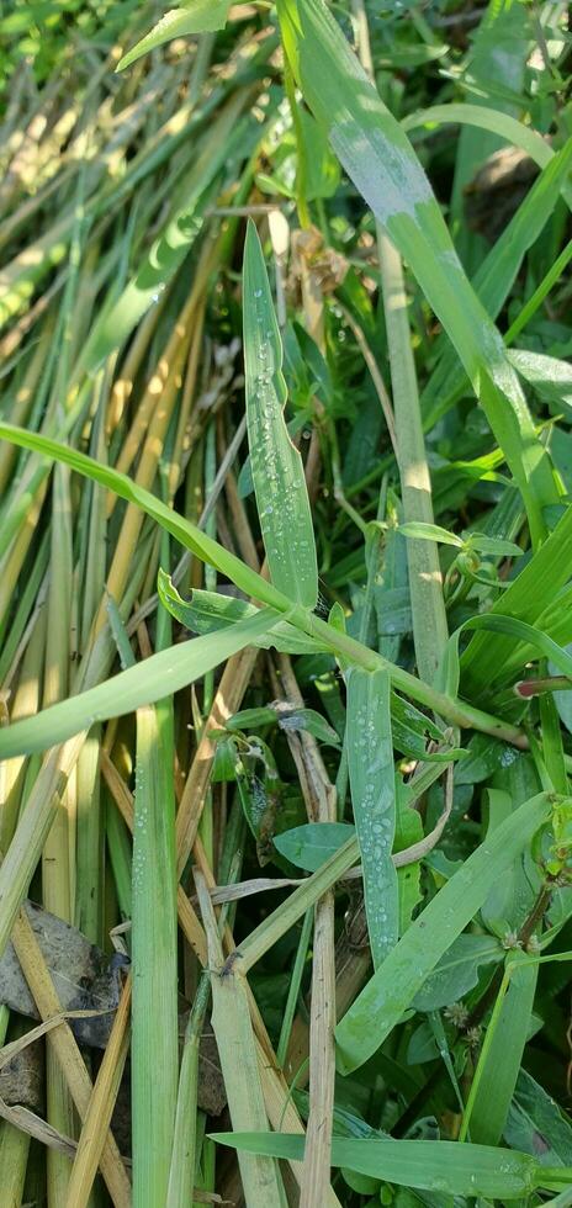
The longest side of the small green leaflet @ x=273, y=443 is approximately 10 cm.
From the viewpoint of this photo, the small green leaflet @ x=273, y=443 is 36 cm away.
